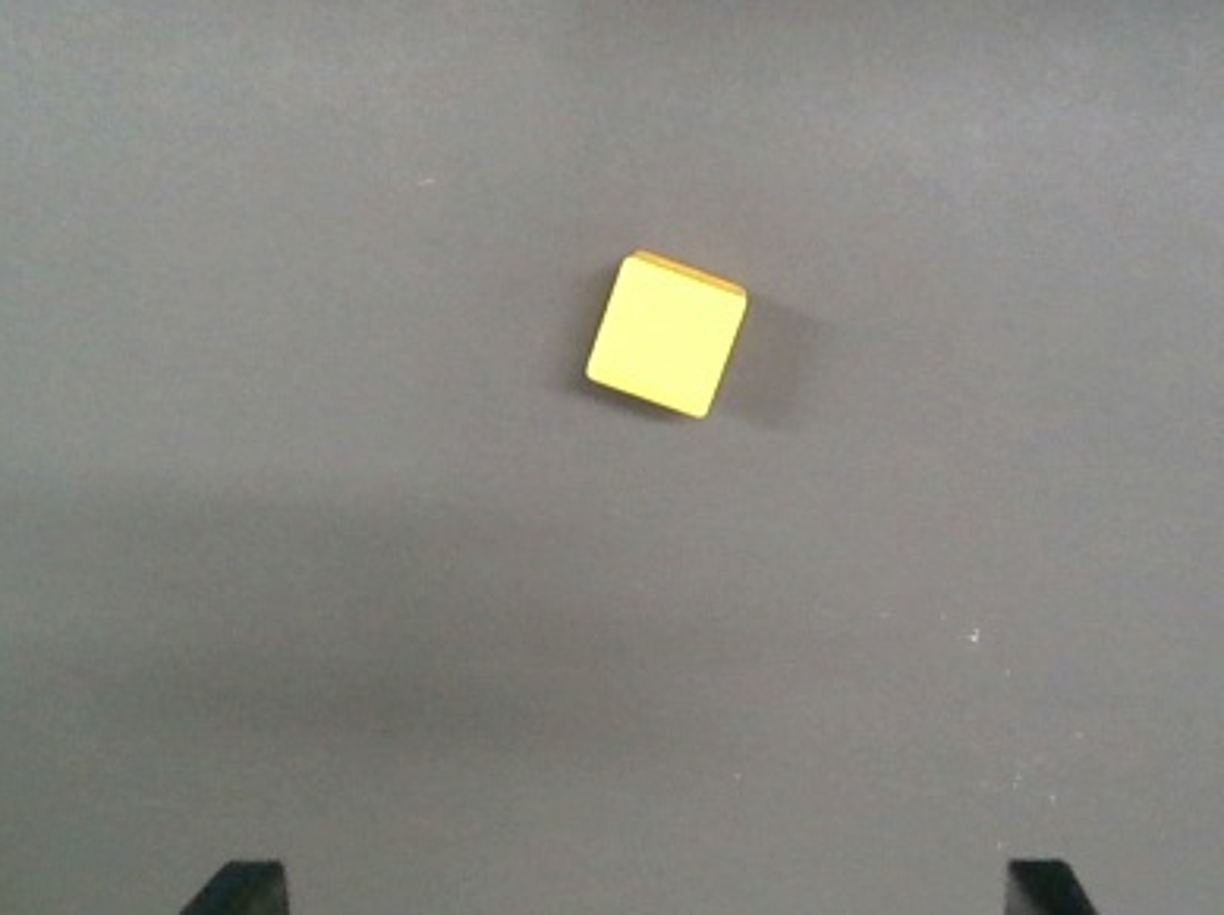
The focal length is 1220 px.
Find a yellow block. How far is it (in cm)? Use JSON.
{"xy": [671, 319], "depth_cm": 47.1}
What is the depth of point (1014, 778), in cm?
56.2
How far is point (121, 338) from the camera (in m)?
0.528
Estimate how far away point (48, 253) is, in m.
0.522
